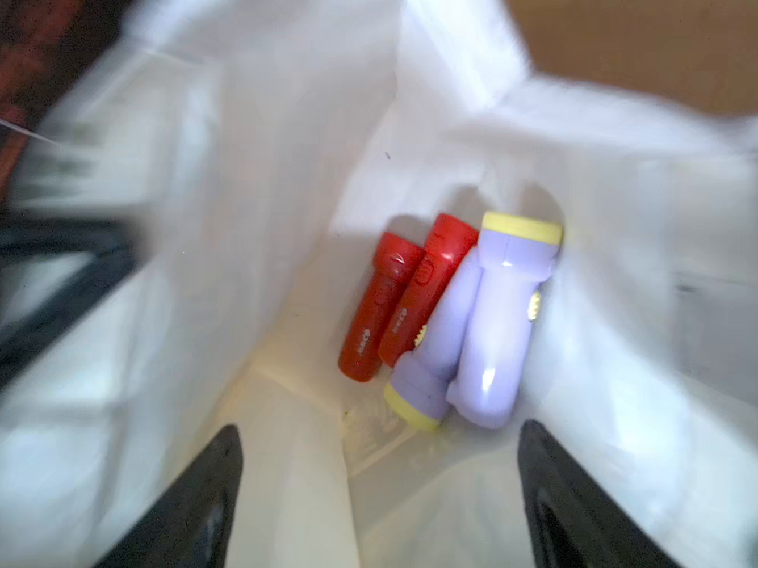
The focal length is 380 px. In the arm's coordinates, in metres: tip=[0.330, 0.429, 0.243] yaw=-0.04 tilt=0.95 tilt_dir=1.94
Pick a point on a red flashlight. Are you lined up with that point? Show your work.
Red flashlight: at (396, 259)
Going straight down, the gripper lands at: (511, 417)
Error right in the picture ≈ -0.077 m
Error up in the picture ≈ 0.105 m
Picture right, in the arm's axes = (cos(yaw), sin(yaw)) = (cos(-0.04), sin(-0.04)) = (0.999, -0.040)
Picture up, in the arm's axes = (-sin(yaw), cos(yaw)) = (0.040, 0.999)
Move = error right × picture right + error up × picture up = -0.077 × (0.999, -0.040) + 0.105 × (0.040, 0.999) = (-0.073, 0.108) m
Goal = tip + move = (0.330, 0.429) + (-0.073, 0.108) = (0.257, 0.537) m
Length of the move = √((-0.073)² + 0.108²) = 0.130 m
Lined up (within 0.02 m)? 0.130 ≥ 0.02, so no
